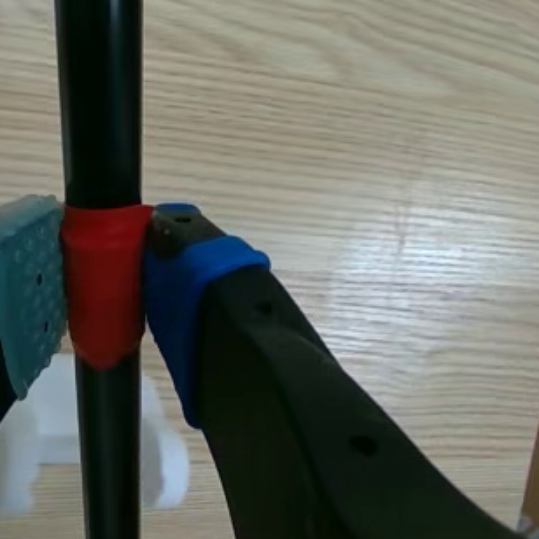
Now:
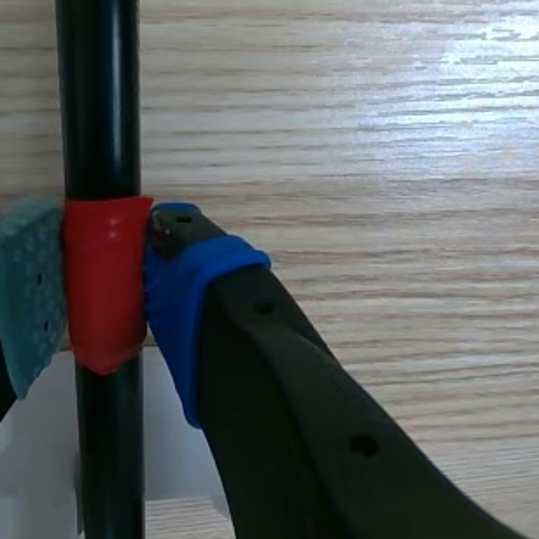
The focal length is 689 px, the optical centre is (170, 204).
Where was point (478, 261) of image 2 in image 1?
hidden
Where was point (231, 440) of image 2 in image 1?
on the gripper
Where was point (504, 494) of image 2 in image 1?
hidden
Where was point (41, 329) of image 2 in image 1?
on the gripper
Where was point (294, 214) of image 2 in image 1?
hidden
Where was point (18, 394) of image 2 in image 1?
on the gripper
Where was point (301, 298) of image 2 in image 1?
hidden
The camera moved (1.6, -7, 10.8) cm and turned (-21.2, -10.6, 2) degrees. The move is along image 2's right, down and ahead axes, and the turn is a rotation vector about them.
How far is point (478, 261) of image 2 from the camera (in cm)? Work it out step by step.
In image 1: hidden, so can't triangulate
Depth ≈ 15.3 cm
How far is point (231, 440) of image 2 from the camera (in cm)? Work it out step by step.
In image 1: it moves with the camera, so can't triangulate
Depth ≈ 8.6 cm
